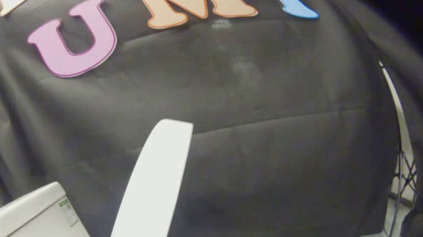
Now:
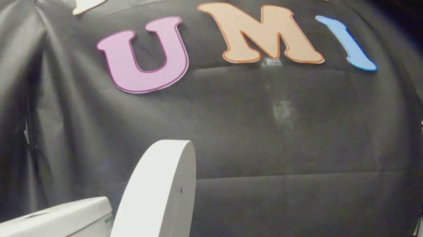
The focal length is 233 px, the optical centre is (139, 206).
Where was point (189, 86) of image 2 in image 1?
[121, 59]
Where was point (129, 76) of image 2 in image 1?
[62, 62]
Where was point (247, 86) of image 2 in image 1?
[179, 49]
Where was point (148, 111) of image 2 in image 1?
[88, 91]
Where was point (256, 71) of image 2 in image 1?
[186, 33]
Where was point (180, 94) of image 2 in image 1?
[115, 68]
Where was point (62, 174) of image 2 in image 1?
[19, 169]
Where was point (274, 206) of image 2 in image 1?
[232, 160]
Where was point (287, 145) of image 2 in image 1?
[231, 98]
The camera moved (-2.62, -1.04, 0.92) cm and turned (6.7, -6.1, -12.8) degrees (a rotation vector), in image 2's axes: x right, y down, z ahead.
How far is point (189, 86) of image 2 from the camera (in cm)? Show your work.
Match in image 1: (121, 59)
Lens distortion: too large to triangulate
Depth by eye ≈ 44.7 cm
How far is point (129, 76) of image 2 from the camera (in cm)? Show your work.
Match in image 1: (62, 62)
Lens distortion: too large to triangulate
Depth by eye ≈ 48.7 cm
